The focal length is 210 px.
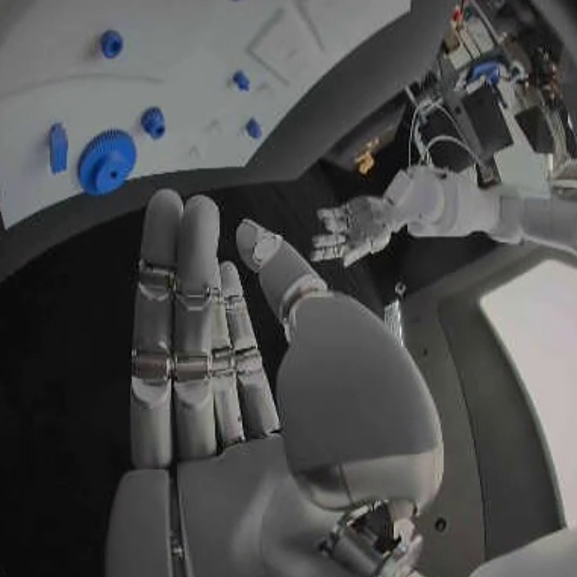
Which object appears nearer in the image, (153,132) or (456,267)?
(153,132)

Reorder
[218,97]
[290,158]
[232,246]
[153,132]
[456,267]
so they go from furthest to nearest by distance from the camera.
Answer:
[456,267]
[232,246]
[290,158]
[218,97]
[153,132]

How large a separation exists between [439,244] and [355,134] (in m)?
1.762

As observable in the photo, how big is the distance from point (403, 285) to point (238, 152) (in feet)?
9.547

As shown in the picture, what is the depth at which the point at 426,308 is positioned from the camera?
2281 mm

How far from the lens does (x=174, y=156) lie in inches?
8.79

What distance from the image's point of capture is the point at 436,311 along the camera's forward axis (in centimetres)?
210.8

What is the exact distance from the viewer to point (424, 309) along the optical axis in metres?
2.290

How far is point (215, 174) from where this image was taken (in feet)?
1.157

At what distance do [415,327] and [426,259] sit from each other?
2.471 ft

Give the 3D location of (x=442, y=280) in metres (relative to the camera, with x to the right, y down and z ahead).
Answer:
(2.037, -0.130, 2.277)

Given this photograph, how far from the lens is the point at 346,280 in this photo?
183.5 centimetres

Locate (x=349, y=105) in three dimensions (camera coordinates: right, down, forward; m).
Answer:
(0.155, -0.376, 0.440)

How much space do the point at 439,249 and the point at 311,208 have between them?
1.802 m

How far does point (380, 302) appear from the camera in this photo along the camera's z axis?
275.0 cm

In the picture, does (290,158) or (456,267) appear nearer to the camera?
(290,158)

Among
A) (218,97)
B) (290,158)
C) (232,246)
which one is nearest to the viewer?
(218,97)

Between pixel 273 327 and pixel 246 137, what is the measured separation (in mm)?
692

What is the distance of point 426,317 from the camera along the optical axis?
2.200 meters

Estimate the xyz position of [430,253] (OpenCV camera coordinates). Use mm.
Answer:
(1861, -406, 2322)

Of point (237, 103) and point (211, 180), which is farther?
point (211, 180)

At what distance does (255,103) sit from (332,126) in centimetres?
35.3

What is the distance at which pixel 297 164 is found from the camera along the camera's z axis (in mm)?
628
